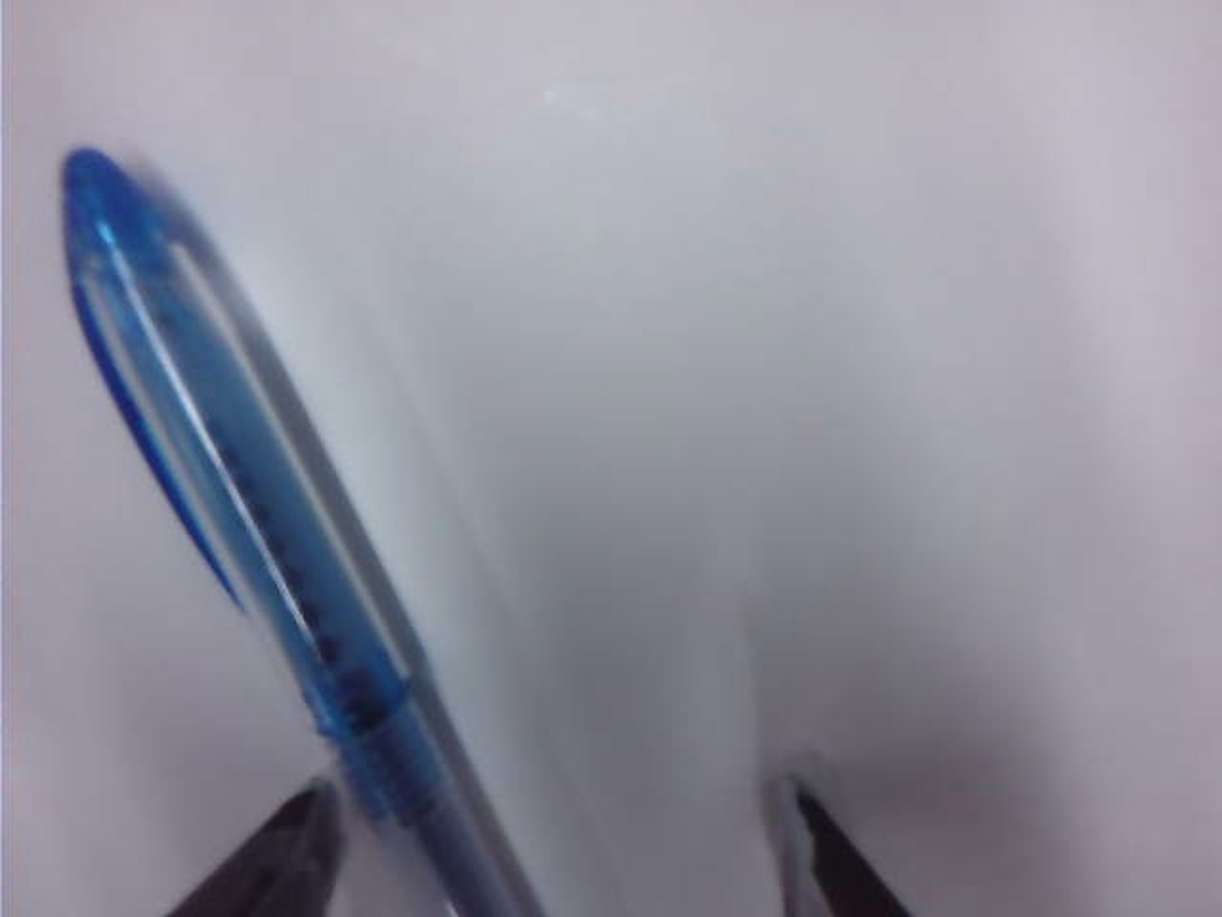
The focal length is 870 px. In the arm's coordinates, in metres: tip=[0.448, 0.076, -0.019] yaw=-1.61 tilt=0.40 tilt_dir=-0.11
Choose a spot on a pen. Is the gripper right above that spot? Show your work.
Pen: pixel (251, 518)
Where the gripper would land: (552, 712)
Offset right in the image ~ -0.034 m
Offset up in the image ~ 0.029 m
Image right, in the arm's axes = (cos(yaw), sin(yaw)) = (cos(-1.61), sin(-1.61)) = (-0.039, -0.999)
Image up, in the arm's axes = (-sin(yaw), cos(yaw)) = (0.999, -0.039)
Move = offset right * image right + offset up * image up = -0.034 * (-0.039, -0.999) + 0.029 * (0.999, -0.039) = (0.030, 0.033) m
New position = tip + move = (0.448, 0.076) + (0.030, 0.033) = (0.478, 0.109) m
Distance to move = sqrt(0.030**2 + 0.033**2) = 0.045 m
Lined up (within 0.02 m)? 0.045 >= 0.02, so no
